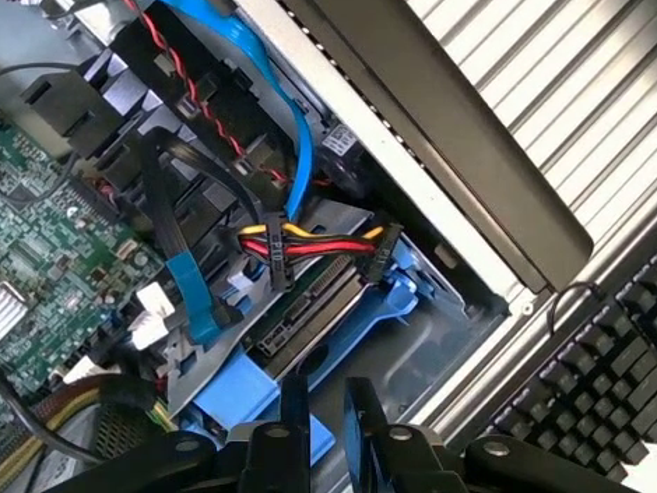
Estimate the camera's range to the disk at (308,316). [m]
0.219 meters
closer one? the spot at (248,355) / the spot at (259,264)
the spot at (248,355)
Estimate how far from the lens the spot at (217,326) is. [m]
0.151 meters
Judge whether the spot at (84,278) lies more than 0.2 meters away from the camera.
yes
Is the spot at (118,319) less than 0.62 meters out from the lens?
yes
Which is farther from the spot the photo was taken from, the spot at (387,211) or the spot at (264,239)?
the spot at (387,211)
